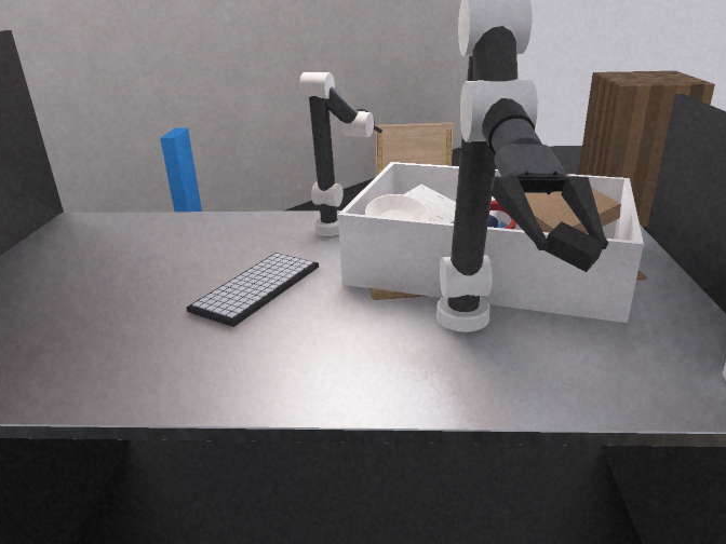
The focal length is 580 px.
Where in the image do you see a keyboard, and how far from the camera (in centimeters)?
(252,289), 126.3 centimeters

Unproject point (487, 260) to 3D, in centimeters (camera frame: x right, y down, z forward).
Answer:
(23.6, -2.2, 108.6)

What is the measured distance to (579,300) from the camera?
3.727 ft

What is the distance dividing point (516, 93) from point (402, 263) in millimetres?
542

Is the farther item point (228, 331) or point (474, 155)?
point (228, 331)

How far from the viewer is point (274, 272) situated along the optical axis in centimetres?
133.4

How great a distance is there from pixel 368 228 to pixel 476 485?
1.179 meters

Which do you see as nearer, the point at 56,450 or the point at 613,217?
the point at 613,217

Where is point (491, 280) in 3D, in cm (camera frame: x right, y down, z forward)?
(24.0, 1.5, 107.6)

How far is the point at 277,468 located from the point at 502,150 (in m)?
1.699

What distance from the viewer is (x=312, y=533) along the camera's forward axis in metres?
1.824

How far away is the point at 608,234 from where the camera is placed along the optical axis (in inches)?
56.95

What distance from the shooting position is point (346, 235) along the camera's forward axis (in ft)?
4.086

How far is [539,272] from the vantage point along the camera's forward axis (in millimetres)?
1137

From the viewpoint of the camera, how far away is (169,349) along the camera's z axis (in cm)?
109.9

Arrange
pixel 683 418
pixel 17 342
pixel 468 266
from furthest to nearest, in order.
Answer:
pixel 17 342, pixel 468 266, pixel 683 418

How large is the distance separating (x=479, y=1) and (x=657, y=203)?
1.103 metres

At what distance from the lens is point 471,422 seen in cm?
89.0
